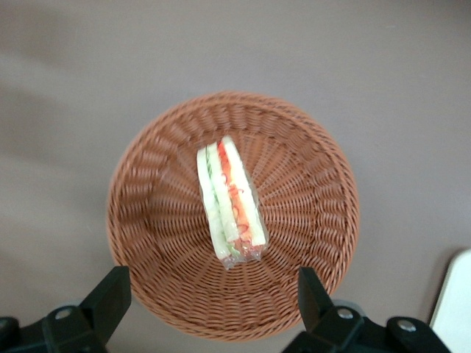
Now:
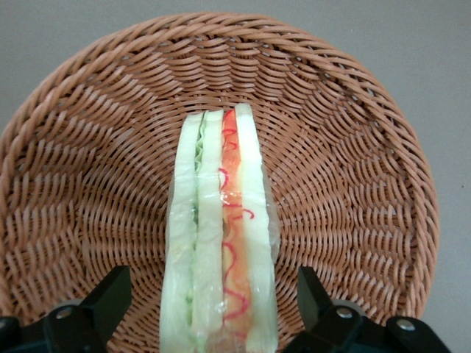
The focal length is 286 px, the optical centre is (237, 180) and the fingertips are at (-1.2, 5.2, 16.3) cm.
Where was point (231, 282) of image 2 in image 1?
[239, 221]
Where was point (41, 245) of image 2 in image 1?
[137, 244]
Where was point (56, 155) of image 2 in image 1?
[134, 193]
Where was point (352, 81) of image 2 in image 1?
[278, 109]
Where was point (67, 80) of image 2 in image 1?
[134, 153]
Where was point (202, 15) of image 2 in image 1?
[192, 99]
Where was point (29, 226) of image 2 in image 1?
[130, 234]
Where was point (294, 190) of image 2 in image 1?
[269, 176]
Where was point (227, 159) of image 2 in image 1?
[224, 168]
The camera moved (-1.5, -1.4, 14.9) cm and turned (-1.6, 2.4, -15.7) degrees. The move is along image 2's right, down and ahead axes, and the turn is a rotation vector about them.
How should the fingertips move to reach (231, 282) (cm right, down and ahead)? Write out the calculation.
Same point in image 1: (239, 221)
Lens distortion: small
With the camera's turn undone = (239, 221) rotated by (1.6, -2.4, 15.7) degrees = (217, 210)
Parallax in y = 210 - 282 = -72 px
Pixels from centre = 210 - 180 = 30 px
Depth = (focal length * move down - pixels from centre * move ahead) / parallax = (286 * (-1.4) - 30 * 14.9) / (-72) = (-400.4 - 447) / (-72) = -847.4 / (-72) = 11.8 cm
Right of the camera = (x - centre x) * depth / focal length = (231 - 237) * 11.8 / 286 = -0.2 cm
Down from the camera = (y - centre y) * depth / focal length = (282 - 180) * 11.8 / 286 = 4.2 cm
Offset = (right, down, depth) - fingertips = (-0.2, 4.2, 11.8) - (-1.2, 5.2, 16.3) = (1.0, -1.0, -4.5) cm
If I closed now, would that point be between the fingertips? maybe
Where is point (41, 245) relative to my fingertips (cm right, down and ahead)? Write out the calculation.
Same point in image 1: (137, 244)
Lens distortion: small
With the camera's turn undone = (137, 244) rotated by (1.6, -2.4, 15.7) degrees = (111, 205)
Parallax in x = 111 - 41 = 70 px
Pixels from centre = 111 - 237 = -126 px
Depth = (focal length * move right - pixels from centre * move ahead) / parallax = (286 * (-1.5) - (-126) * 14.9) / 70 = (-429 - (-1877.4)) / 70 = 1448.4 / 70 = 20.7 cm
Right of the camera = (x - centre x) * depth / focal length = (41 - 237) * 20.7 / 286 = -14.2 cm
Down from the camera = (y - centre y) * depth / focal length = (245 - 180) * 20.7 / 286 = 4.7 cm
Offset = (right, down, depth) - fingertips = (-14.2, 4.7, 20.7) - (-1.2, 5.2, 16.3) = (-13.0, -0.5, 4.4) cm
If I closed now, would that point be between the fingertips? no
